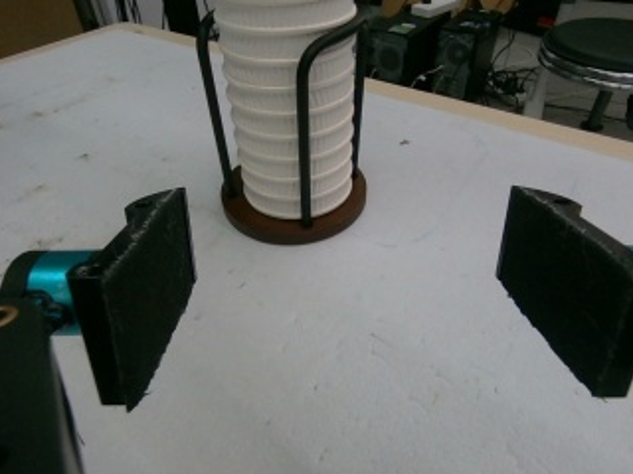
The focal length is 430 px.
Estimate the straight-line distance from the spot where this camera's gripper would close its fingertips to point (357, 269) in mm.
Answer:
158

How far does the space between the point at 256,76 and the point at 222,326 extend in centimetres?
13.8

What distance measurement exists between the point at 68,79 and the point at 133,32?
0.183 meters

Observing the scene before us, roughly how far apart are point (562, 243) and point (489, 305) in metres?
0.170

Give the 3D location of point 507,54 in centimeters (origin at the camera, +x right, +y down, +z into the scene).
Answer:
(99.2, -95.2, 223.1)

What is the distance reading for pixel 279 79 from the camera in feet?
0.739

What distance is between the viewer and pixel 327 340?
0.760ft

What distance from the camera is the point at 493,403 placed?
0.669ft

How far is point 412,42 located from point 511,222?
1589 millimetres

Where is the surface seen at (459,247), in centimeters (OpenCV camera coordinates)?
(9.4, 0.7, 28.2)

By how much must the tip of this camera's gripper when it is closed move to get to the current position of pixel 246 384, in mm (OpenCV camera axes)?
(-43, 67, 101)

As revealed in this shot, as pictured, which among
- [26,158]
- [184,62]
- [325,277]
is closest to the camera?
[325,277]

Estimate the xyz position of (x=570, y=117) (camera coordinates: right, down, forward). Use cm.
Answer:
(101.7, -47.9, 171.8)

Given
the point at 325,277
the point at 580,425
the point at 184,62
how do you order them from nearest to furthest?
the point at 580,425 < the point at 325,277 < the point at 184,62

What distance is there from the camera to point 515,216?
10.4cm

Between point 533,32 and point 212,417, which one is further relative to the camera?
point 533,32

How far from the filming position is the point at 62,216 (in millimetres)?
316

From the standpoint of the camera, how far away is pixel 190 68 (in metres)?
0.528

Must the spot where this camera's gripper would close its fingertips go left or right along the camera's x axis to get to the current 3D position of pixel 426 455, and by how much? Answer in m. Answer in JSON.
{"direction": "right", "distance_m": 0.040}

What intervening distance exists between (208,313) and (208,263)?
0.132 feet

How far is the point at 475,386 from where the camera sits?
0.691ft

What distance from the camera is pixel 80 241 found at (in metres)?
0.295

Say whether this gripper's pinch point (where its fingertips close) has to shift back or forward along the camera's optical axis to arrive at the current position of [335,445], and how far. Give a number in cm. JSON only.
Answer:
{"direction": "forward", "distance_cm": 7.9}

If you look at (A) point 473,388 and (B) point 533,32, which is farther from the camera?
(B) point 533,32

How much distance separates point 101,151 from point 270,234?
0.675 feet

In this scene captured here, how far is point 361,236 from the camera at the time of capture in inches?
11.52

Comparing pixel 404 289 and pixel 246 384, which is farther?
pixel 404 289
